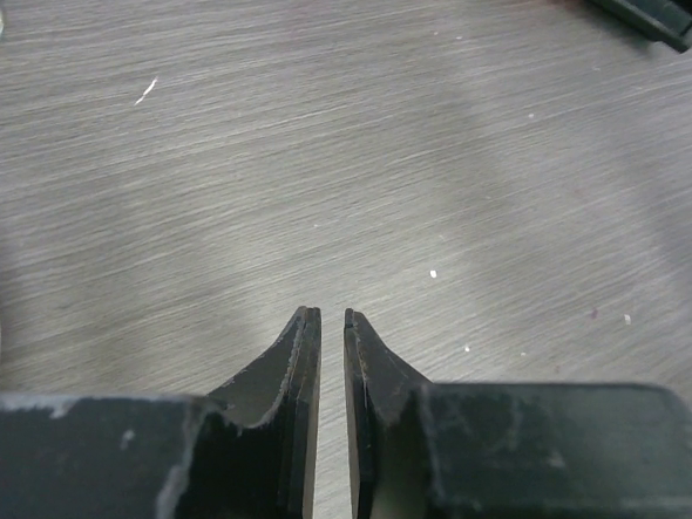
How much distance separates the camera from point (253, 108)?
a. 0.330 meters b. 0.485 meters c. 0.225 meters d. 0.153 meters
a
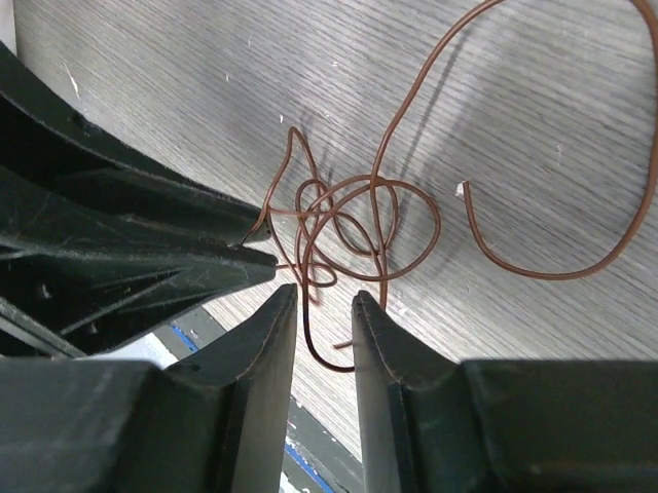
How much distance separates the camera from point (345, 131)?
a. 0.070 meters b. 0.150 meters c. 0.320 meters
b
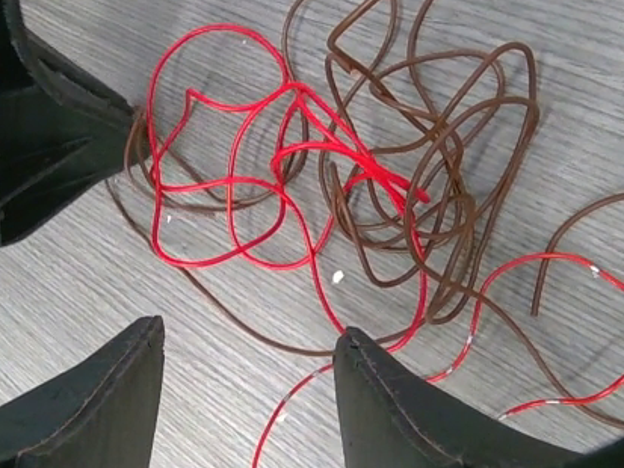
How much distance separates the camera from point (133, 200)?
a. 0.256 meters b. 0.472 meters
a
